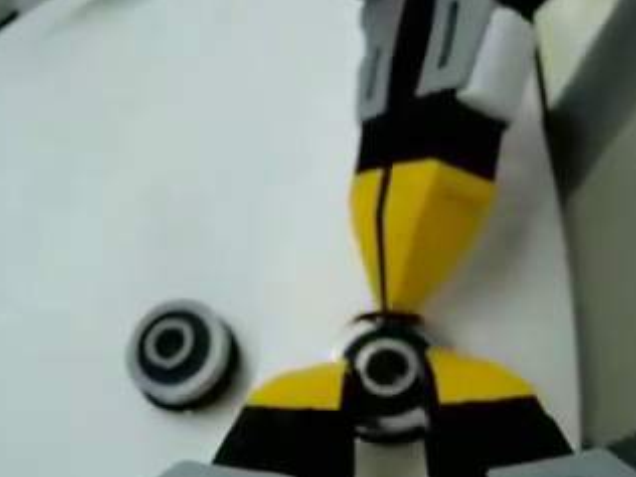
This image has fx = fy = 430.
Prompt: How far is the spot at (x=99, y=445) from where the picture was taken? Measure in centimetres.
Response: 14.4 cm

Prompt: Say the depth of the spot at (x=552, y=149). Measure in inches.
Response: 9.1 in

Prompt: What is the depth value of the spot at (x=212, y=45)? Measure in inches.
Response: 14.5 in

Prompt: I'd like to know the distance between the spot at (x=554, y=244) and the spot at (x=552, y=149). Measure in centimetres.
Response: 9.8 cm

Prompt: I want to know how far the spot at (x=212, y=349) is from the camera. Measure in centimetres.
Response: 14.7 cm

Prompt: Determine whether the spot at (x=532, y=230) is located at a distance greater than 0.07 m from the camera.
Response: yes

